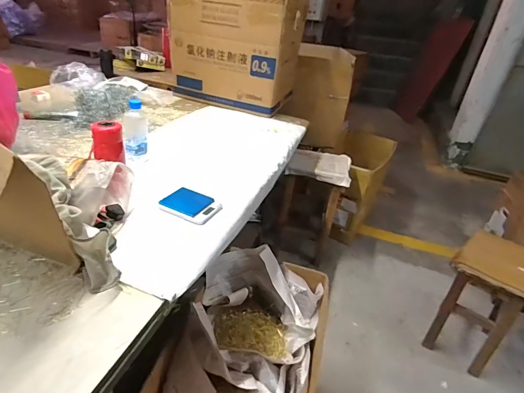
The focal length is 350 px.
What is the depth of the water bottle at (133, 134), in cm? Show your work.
Opposite edges: (132, 98), (138, 161)
True size ≈ 17.9 cm
Apparent size = √((138 − 132)² + (161 − 98)²) = 63 px
Depth = focal length × true size ÷ apparent size = 350 × 17.9 ÷ 63 = 99.4 cm
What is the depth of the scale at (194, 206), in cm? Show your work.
Opposite edges: (158, 203), (221, 208)
True size ≈ 15.0 cm
Apparent size = √((221 − 158)² + (208 − 203)²) = 63 px
Depth = focal length × true size ÷ apparent size = 350 × 15.0 ÷ 63 = 83.3 cm
